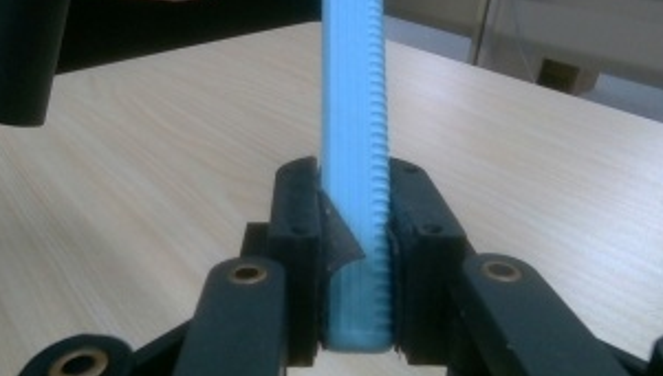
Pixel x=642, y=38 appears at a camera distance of 1.367 m.
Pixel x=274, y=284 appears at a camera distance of 0.068 m.
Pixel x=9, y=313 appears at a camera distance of 0.216 m.
